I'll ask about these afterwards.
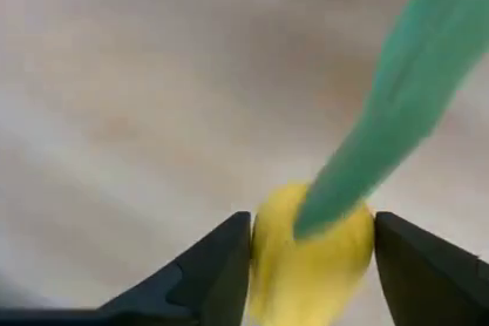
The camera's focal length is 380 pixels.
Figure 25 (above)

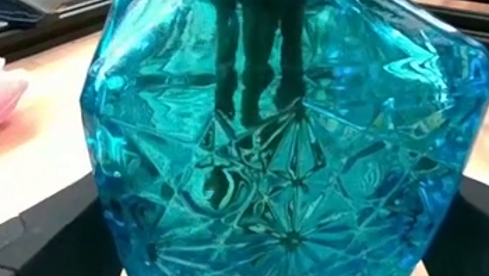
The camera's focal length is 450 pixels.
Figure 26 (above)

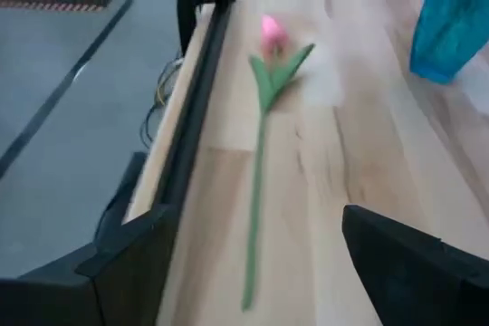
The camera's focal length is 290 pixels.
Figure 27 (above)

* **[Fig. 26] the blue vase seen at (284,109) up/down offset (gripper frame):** Up 29 mm
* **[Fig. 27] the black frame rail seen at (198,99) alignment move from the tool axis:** Left 45 mm, up 17 mm
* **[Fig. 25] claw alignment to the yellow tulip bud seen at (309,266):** Left 4 mm, down 4 mm
